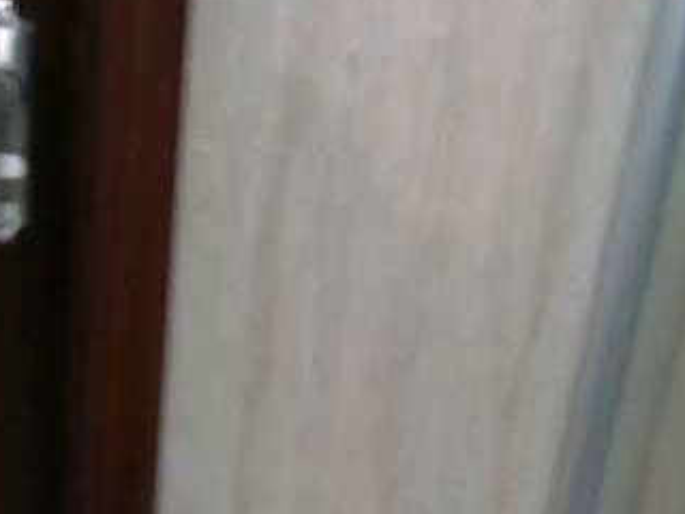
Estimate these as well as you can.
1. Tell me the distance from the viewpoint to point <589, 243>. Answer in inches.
32.9 inches
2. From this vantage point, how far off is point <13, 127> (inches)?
25.0 inches
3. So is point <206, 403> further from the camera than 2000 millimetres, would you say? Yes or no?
no
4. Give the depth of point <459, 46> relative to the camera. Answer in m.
0.716 metres
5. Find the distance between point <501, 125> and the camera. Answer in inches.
29.7 inches
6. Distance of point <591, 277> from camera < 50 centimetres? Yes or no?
no
